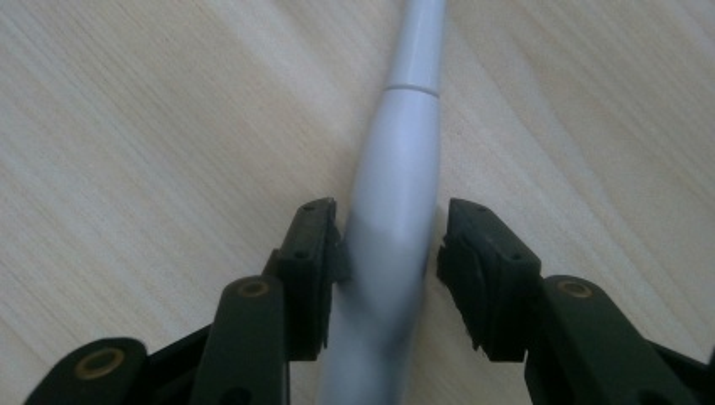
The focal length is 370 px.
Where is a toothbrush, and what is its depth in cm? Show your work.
Pixel: (388, 232)
Opposite edges: (353, 197), (434, 211)
Apparent size = sqrt((434 - 353)^2 + (211 - 197)^2) = 82 px
Real size: about 2.1 cm
Distance from the camera = focal length * real size / apparent size = 370 * 2.1 / 82 = 9.5 cm
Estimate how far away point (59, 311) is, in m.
0.121
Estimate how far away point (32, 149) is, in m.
0.120
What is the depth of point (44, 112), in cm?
11.9
